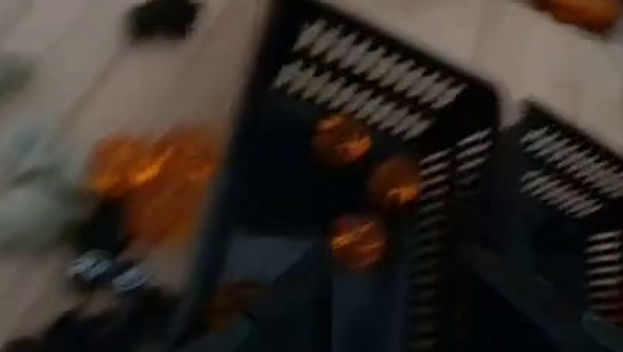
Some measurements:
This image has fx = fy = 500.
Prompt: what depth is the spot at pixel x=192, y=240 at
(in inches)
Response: It's about 7.8 inches away.

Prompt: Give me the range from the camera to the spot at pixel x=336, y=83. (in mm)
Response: The depth is 234 millimetres.

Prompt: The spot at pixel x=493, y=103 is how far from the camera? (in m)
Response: It's roughly 0.228 metres from the lens.

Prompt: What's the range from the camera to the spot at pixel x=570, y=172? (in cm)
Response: Approximately 25.2 centimetres.

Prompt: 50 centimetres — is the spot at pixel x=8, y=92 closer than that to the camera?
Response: Yes.

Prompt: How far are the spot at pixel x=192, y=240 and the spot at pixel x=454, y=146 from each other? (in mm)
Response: Estimated: 130 millimetres.

